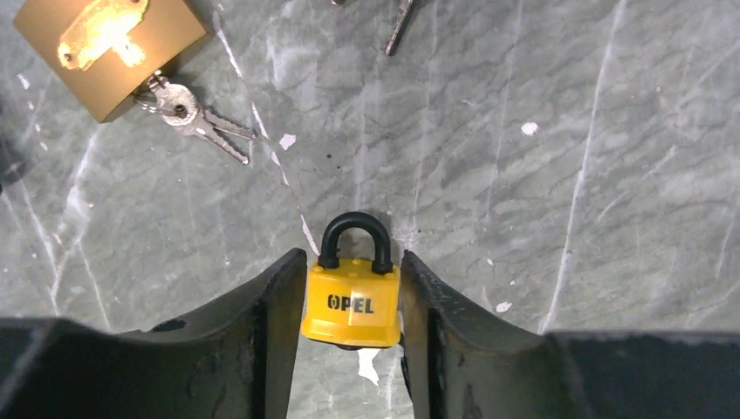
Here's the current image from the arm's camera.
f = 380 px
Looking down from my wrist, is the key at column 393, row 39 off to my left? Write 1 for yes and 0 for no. 0
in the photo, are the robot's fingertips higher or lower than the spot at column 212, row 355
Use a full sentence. The robot's fingertips are higher in the photo.
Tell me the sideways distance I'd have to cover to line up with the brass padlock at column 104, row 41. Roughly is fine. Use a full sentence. Measured sideways from the fingers, the position of the brass padlock at column 104, row 41 is 10 centimeters left.
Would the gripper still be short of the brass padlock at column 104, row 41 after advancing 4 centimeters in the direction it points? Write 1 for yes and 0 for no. 1
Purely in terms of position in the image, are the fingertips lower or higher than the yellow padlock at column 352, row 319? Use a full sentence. In the image, the fingertips appear higher than the yellow padlock at column 352, row 319.
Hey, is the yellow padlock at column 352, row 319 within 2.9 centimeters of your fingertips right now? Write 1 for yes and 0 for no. 0
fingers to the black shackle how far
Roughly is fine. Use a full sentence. The distance from the fingertips to the black shackle is 4 centimeters.
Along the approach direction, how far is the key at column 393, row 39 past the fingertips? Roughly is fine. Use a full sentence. Ignoring sideways offset, the key at column 393, row 39 is ahead of the fingertips along the gripper's axis by 8 centimeters.
